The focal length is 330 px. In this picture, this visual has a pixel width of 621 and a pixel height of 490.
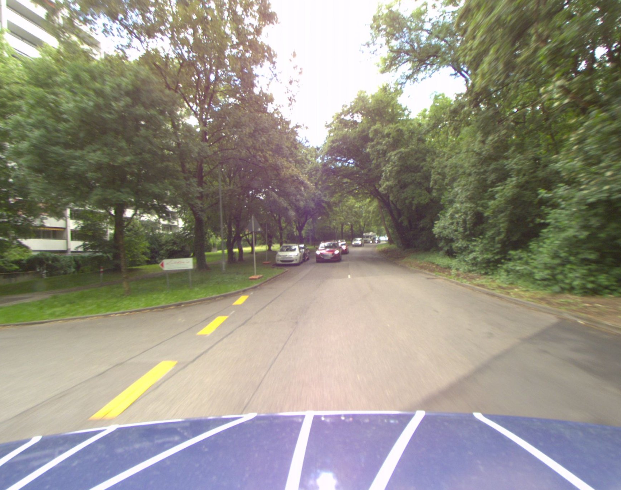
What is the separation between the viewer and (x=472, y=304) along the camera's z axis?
8824 mm

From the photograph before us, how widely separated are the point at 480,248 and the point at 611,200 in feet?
21.6

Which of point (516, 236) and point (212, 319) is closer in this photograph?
point (212, 319)

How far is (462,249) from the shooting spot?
14928mm

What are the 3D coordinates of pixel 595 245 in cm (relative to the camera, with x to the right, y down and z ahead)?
(684, 1, 786)

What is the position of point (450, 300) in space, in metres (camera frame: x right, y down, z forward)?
(3.94, 1.58, 9.24)

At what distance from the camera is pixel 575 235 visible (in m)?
7.87

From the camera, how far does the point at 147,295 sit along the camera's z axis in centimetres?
1204

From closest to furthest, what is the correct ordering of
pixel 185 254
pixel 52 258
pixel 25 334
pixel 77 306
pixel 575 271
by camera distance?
pixel 25 334 → pixel 575 271 → pixel 77 306 → pixel 52 258 → pixel 185 254

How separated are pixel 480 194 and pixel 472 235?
198 cm

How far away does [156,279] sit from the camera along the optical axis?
17774 millimetres

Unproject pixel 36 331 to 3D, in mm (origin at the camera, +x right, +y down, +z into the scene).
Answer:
(-6451, 2045, 7653)

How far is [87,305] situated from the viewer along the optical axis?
34.8 feet

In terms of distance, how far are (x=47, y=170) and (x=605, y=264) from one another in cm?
1571

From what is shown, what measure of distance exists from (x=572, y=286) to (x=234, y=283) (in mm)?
11803

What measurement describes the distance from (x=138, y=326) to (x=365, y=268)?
15.0 metres

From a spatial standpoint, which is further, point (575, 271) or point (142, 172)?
point (142, 172)

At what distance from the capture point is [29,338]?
7.01 metres

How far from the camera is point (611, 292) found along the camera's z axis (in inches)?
289

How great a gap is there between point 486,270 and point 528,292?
122 inches

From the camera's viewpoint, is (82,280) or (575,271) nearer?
(575,271)

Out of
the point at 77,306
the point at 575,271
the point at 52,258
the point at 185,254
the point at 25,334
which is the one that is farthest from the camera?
the point at 185,254

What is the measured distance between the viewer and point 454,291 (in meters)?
11.0
